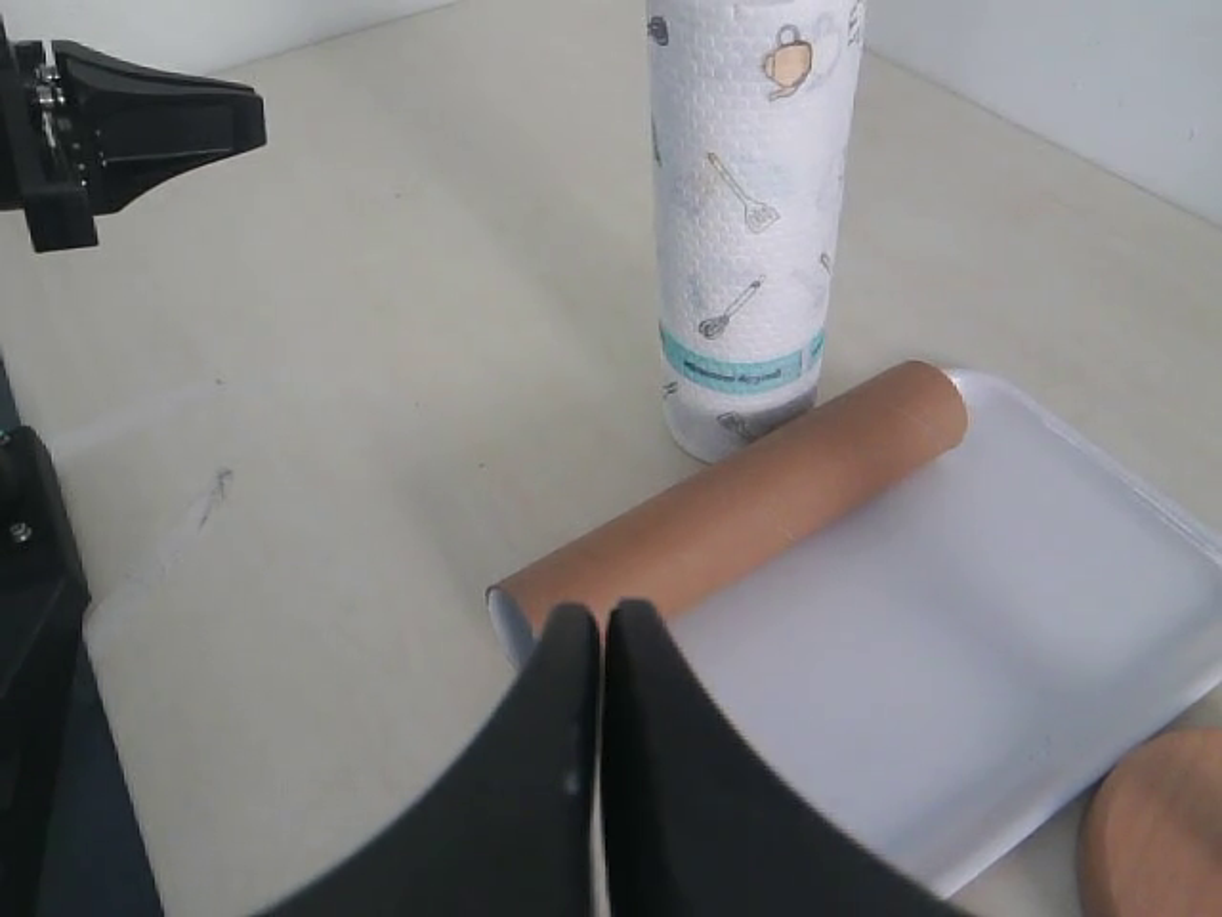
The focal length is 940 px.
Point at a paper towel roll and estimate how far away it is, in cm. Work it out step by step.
Location: (747, 211)
Opposite edges: (655, 231), (837, 231)
Size in pixels = 837 - 655 = 182 px
True size ≈ 7.8 cm
Depth = focal length · true size / size in pixels = 940 · 7.8 / 182 = 40.3 cm
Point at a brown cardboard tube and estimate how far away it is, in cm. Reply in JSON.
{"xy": [766, 507], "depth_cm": 42.1}
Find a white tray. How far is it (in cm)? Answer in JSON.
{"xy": [995, 631], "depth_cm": 42.2}
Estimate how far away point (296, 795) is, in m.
0.383
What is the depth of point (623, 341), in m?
0.573
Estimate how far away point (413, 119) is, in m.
0.779
